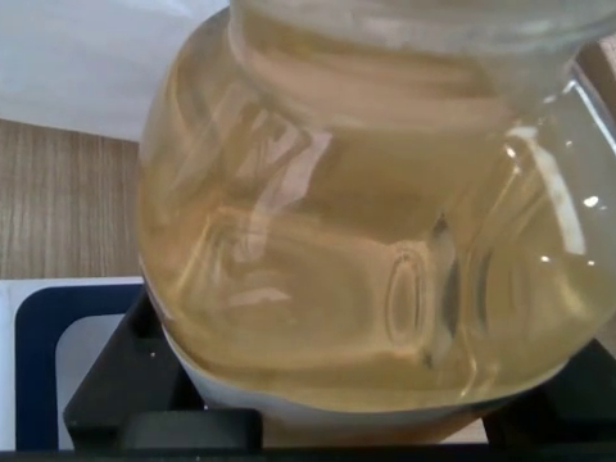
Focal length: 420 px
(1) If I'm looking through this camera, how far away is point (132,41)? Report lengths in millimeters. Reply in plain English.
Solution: The camera is separated from point (132,41) by 204 mm.
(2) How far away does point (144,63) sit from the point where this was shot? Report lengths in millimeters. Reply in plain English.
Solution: From where the picture was taken, point (144,63) is about 212 mm away.
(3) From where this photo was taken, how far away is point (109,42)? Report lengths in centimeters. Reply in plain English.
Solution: The distance between the lens and point (109,42) is 19.9 cm.
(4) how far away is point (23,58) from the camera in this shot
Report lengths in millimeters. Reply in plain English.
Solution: The distance from the camera to point (23,58) is 182 mm.
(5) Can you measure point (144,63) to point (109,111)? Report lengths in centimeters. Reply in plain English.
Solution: A string stretched from point (144,63) to point (109,111) would measure 3.2 cm.
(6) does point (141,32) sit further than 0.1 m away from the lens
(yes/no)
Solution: Yes.
